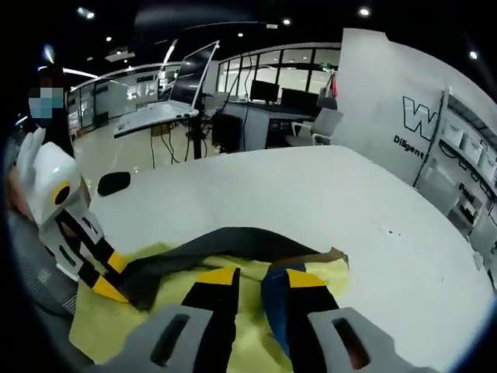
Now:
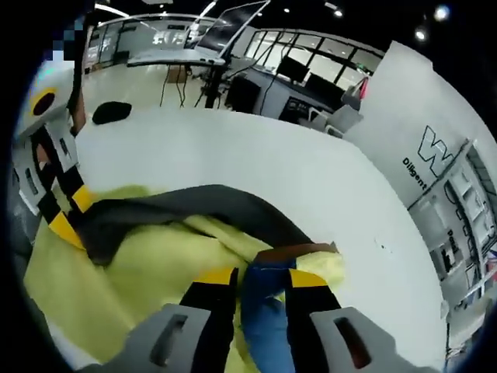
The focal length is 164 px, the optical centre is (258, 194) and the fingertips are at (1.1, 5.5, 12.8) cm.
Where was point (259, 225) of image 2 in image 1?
[266, 251]
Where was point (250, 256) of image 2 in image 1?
[262, 276]
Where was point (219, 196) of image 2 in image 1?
[227, 236]
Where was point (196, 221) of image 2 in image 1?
[213, 260]
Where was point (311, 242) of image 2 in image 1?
[317, 253]
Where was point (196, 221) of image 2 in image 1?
[212, 260]
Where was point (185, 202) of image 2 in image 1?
[202, 248]
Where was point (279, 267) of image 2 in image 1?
[281, 273]
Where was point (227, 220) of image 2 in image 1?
[239, 254]
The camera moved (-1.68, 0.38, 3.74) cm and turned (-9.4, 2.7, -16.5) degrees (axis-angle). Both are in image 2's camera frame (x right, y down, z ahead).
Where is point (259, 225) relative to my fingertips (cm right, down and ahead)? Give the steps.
Match in image 1: (266, 251)
Lens distortion: small
Without the rotation = (266, 251) rotated by (9.4, -2.7, 16.5) degrees = (246, 221)
Shift in x = 246 - 259 = -13 px
Pixels from centre = 246 - 258 = -12 px
Depth = (focal length · move right - pixels from centre · move ahead) / shift = (164 · (-1.68) - (-12) · 3.74) / (-13) = (-275.52 - (-44.88)) / (-13) = -230.64 / (-13) = 17.7 cm
Right of the camera = (x - centre x) · depth / focal length = (259 - 258) · 17.7 / 164 = 0.1 cm
Down from the camera = (y - centre y) · depth / focal length = (225 - 194) · 17.7 / 164 = 3.3 cm
Offset = (right, down, depth) - fingertips = (0.1, 3.3, 17.7) - (1.1, 5.5, 12.8) = (-1.0, -2.2, 4.9) cm
Between the fingers? no
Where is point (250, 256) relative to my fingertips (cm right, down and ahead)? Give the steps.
Match in image 1: (262, 276)
Lens distortion: too large to triangulate
Depth ≈ 14.4 cm
Right of the camera ≈ -0.7 cm
Down from the camera ≈ 5.7 cm
Offset = (right, down, depth) - fingertips = (-0.7, 5.7, 14.4) - (1.1, 5.5, 12.8) = (-1.8, 0.2, 1.6) cm
Between the fingers? no
